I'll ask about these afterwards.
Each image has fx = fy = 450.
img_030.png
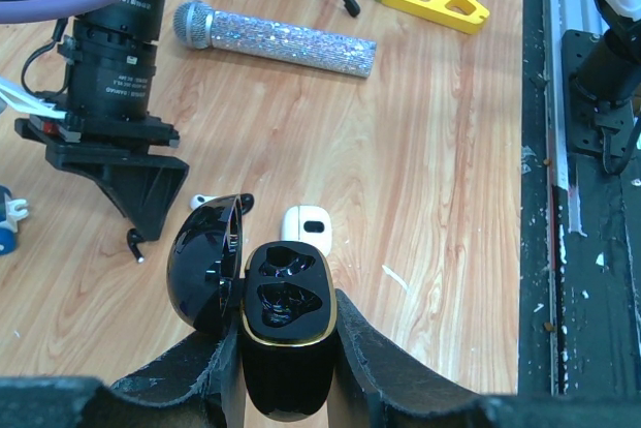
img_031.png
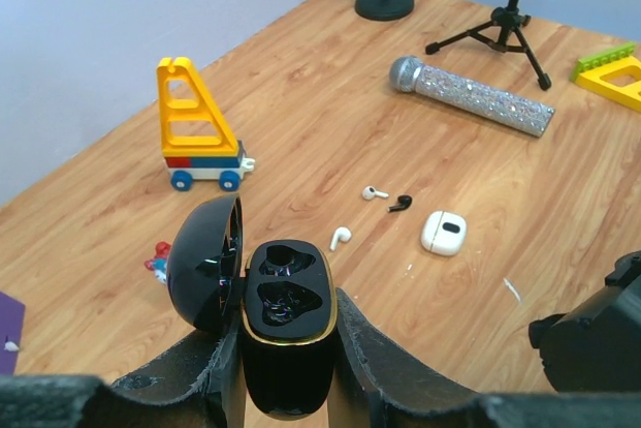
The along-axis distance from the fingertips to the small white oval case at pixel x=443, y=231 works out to 0.23 meters.
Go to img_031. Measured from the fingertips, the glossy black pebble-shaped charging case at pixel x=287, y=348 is 0.05 meters away.
